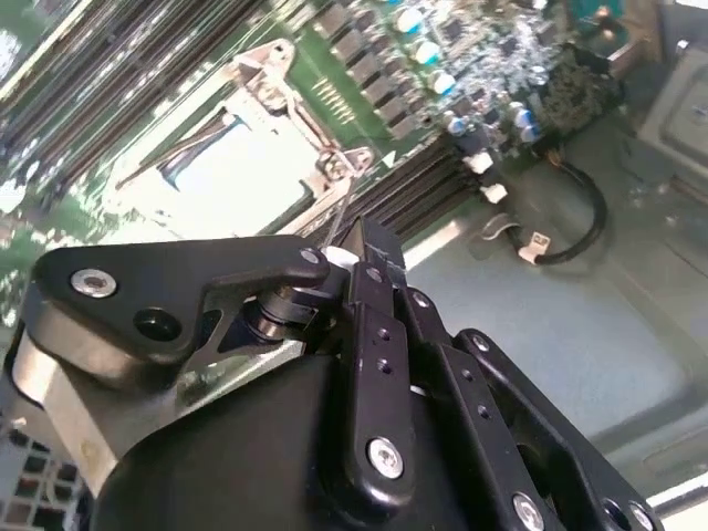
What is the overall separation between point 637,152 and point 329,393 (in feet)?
0.531

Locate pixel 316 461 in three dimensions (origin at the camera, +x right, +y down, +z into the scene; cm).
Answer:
(-0.5, 3.0, 6.6)

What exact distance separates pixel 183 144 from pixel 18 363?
12.1 centimetres

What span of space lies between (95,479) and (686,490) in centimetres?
14.1

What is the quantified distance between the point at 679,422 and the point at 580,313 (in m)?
0.049

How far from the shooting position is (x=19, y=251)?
189 millimetres

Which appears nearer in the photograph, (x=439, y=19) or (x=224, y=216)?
(x=439, y=19)

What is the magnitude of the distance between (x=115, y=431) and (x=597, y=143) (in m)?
0.219

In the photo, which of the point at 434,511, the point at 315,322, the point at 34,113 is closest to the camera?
the point at 434,511

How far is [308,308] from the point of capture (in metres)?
0.108

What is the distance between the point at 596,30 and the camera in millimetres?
177

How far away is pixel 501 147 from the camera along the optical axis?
0.209 metres

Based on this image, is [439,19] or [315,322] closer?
[315,322]

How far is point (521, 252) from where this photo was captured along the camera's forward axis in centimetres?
19.7

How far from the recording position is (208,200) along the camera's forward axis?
18.5 centimetres

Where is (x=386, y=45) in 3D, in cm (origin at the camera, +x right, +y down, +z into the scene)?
(1.3, -8.4, 16.7)

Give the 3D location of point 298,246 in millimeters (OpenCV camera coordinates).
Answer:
(-14, -5, 113)

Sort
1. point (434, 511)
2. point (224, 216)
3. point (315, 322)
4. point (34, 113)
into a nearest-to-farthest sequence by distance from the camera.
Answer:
1. point (434, 511)
2. point (315, 322)
3. point (34, 113)
4. point (224, 216)

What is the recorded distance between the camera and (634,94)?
192 mm

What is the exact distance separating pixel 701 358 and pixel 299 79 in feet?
0.555

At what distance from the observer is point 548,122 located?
8.09 inches

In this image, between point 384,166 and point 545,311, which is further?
point 384,166

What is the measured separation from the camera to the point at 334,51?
16.3cm
